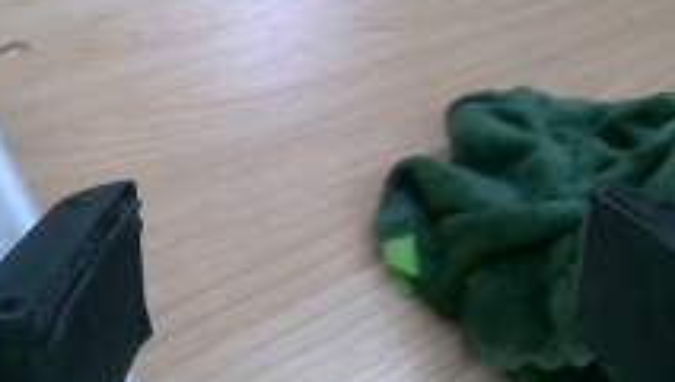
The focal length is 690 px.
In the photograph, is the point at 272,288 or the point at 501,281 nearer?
the point at 501,281

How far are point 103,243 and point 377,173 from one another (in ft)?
0.755

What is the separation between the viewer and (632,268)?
0.090m

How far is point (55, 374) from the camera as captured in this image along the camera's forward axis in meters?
0.067

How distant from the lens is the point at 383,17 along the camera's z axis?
0.383 metres

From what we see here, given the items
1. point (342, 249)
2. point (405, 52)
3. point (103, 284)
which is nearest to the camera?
point (103, 284)

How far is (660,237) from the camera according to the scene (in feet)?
0.278

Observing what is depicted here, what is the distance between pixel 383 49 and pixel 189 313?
184 mm

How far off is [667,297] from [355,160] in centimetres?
23.1

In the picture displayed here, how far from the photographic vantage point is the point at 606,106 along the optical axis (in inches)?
11.77

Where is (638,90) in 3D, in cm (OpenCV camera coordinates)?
(15.8, -5.3, 37.6)

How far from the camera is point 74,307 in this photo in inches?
2.85

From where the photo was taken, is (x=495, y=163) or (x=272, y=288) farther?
(x=495, y=163)

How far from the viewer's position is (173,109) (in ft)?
1.025

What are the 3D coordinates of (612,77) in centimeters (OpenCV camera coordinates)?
(14.7, -6.1, 37.9)

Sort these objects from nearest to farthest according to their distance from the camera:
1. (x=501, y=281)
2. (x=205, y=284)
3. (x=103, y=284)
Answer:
1. (x=103, y=284)
2. (x=501, y=281)
3. (x=205, y=284)

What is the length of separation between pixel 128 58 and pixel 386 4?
0.149m

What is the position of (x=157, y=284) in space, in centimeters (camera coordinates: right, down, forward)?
(-6.7, 3.5, 25.3)

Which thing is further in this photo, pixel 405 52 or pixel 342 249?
pixel 405 52

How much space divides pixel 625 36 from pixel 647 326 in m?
0.360

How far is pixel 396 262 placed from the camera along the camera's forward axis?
27.2 centimetres

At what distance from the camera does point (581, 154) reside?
0.280 meters

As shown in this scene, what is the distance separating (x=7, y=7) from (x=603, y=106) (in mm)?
289
